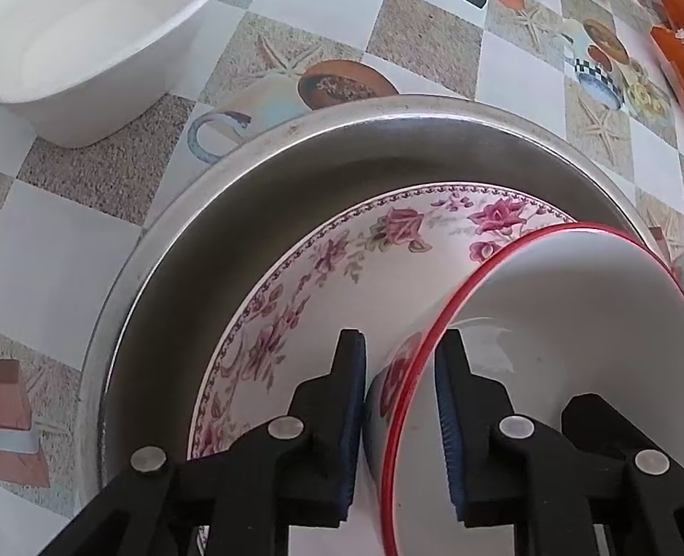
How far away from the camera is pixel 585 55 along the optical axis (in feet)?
0.87

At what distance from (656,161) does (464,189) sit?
242mm

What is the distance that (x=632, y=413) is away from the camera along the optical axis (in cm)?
12.9

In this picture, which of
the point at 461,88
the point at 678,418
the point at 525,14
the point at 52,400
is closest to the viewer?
the point at 678,418

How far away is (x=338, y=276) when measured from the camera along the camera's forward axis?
5.33 inches

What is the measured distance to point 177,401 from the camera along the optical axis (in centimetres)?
10.8

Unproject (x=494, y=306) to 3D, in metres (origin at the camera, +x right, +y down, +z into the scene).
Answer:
(0.050, 0.010, 0.143)

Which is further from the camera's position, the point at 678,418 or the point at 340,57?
the point at 340,57

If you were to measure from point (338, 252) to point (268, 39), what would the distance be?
5.26 inches

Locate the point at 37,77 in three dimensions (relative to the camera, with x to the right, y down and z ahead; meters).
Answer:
(-0.148, -0.087, 0.160)

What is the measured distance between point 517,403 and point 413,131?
10.0cm

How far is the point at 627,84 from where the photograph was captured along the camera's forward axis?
0.28 meters

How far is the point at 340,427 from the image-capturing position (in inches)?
3.33

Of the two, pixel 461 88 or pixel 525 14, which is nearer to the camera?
pixel 461 88

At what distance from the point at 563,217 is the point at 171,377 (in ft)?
0.45

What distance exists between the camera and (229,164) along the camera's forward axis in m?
0.12

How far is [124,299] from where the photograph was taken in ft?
0.33

